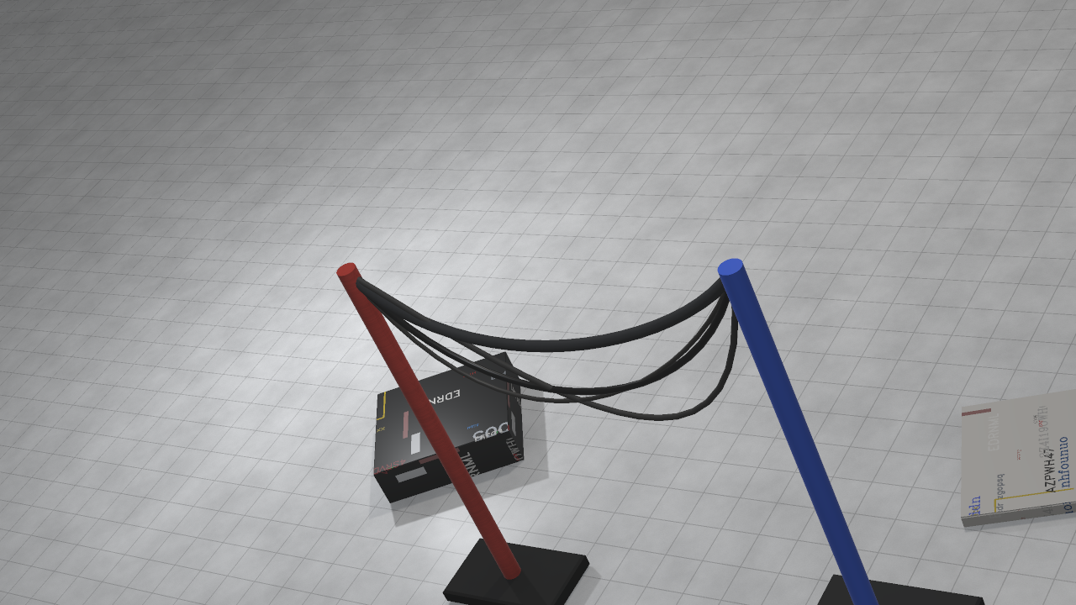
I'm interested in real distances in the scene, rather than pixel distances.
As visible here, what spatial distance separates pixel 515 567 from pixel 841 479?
29.3 centimetres

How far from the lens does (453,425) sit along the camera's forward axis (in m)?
1.840

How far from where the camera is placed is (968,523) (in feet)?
5.059

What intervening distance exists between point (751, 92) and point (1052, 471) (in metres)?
0.769

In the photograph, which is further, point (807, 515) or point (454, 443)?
point (454, 443)

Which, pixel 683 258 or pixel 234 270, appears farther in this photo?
pixel 234 270

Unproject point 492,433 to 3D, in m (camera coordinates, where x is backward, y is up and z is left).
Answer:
(-1.808, -0.124, 0.043)

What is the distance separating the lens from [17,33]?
3224 millimetres

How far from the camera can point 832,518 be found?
1.386 m

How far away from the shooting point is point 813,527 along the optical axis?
5.281 feet

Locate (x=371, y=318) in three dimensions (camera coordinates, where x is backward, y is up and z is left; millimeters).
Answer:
(-1509, -13, 132)

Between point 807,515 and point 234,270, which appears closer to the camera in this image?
point 807,515

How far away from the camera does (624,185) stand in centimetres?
213.8

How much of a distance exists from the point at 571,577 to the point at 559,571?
0.045 ft

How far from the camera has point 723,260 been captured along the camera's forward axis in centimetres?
195.6

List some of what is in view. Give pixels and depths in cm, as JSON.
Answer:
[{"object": "box", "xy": [465, 419], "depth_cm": 184.0}]

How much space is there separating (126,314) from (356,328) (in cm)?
37.2

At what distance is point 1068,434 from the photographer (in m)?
1.567
